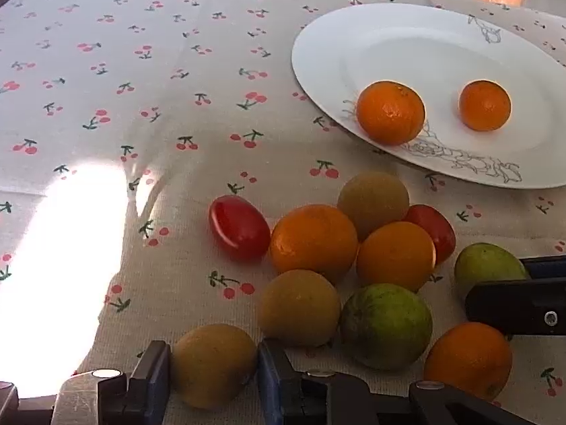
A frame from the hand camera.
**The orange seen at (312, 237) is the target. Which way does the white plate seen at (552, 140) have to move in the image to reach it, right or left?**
Left

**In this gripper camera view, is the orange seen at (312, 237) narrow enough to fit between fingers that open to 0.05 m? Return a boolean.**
True

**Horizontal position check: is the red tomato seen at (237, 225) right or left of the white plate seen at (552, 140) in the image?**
Left

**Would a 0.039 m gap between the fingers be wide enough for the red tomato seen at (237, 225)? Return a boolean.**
True

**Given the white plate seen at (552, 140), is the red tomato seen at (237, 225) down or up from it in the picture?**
Down

